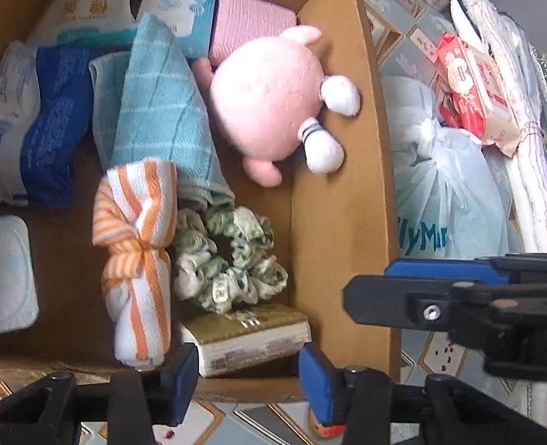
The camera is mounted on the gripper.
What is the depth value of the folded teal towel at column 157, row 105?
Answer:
0.261 m
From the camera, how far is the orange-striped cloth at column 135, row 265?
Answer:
0.217 m
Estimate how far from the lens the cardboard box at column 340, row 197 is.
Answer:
0.263 m
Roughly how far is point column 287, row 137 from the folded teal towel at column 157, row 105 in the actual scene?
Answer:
0.097 m
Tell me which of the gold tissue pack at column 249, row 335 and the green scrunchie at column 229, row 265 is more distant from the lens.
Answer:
The green scrunchie
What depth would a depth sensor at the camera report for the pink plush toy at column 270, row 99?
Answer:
0.268 m
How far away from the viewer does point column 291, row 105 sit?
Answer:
0.273 m
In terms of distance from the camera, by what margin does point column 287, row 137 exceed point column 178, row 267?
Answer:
0.040 m
